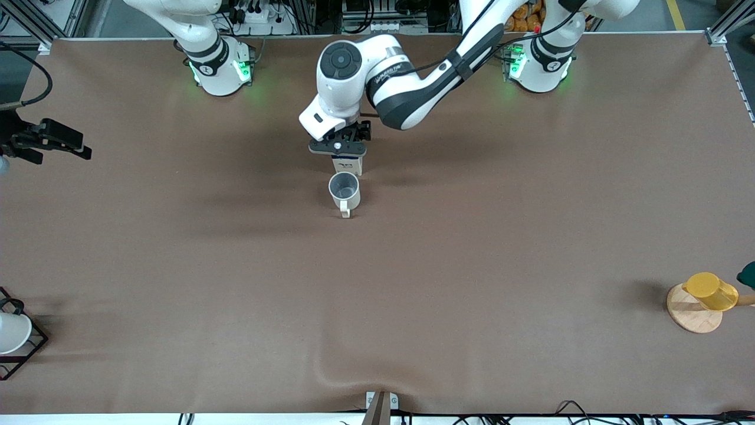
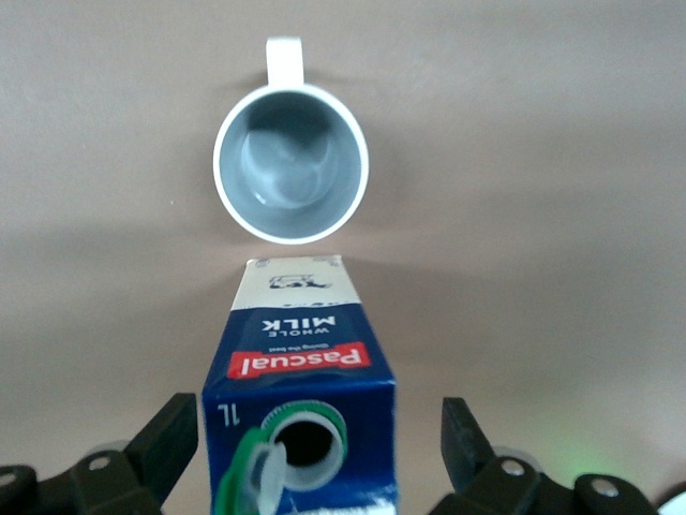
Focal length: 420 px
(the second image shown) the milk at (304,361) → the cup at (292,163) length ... 19.6 centimeters
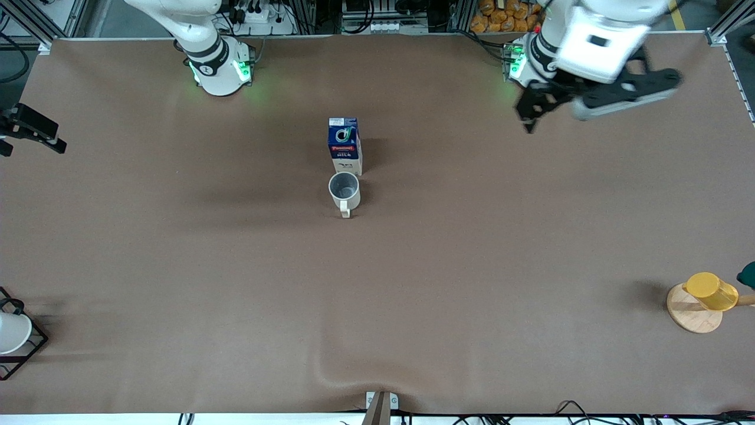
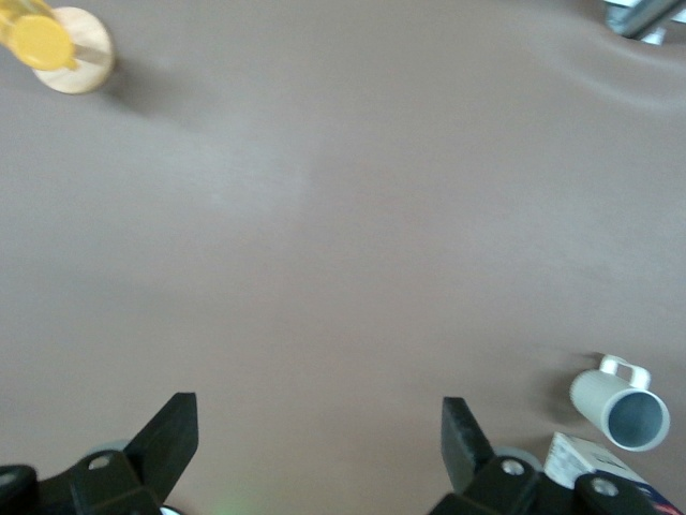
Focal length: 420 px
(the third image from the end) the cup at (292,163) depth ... 31.1 centimeters
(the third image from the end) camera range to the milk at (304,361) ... 15.0 centimeters
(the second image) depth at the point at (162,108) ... 29.1 centimeters
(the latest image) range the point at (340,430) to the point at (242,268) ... 30.4 centimeters
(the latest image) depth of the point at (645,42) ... 61.5 centimeters
